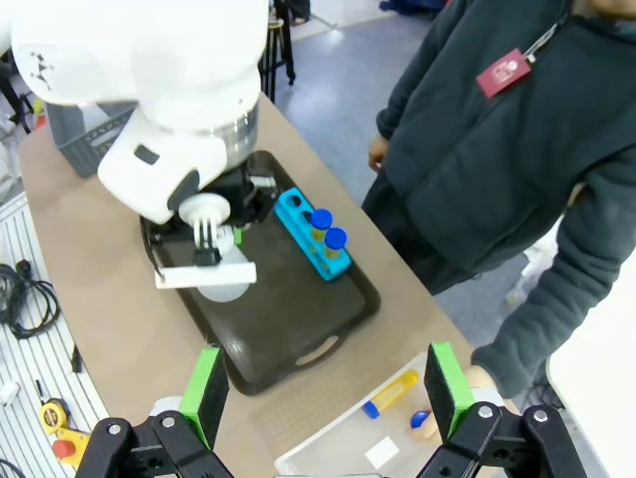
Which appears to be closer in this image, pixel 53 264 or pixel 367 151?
pixel 53 264

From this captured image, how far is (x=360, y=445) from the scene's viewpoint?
0.55 meters

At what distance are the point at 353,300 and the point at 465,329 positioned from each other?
116.8 cm

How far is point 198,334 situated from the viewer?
60.1 centimetres

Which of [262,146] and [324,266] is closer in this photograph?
[324,266]

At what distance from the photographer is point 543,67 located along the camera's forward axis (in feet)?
1.29

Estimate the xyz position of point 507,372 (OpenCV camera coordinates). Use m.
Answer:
(0.263, 0.185, 0.456)

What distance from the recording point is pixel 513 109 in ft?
1.48

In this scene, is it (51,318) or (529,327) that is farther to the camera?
(51,318)

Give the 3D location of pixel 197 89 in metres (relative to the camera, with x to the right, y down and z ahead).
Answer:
(-0.074, -0.092, 0.212)

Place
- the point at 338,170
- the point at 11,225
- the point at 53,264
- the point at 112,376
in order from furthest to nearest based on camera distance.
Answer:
the point at 338,170 > the point at 11,225 > the point at 53,264 > the point at 112,376

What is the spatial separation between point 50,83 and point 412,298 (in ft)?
2.07

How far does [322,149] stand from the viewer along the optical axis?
75.75 inches

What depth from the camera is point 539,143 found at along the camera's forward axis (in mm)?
440

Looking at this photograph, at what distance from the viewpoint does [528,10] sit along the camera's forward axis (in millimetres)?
380

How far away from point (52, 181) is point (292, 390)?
67.5cm

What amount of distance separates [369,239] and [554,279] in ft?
1.15

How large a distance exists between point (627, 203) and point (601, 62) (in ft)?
0.58

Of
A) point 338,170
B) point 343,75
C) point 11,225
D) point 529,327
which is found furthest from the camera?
point 343,75

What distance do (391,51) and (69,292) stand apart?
2456 millimetres

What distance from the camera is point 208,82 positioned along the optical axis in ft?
0.69

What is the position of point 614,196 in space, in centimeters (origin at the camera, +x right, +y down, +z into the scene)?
(37.0, -5.6, 36.4)

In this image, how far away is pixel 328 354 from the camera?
57.1cm
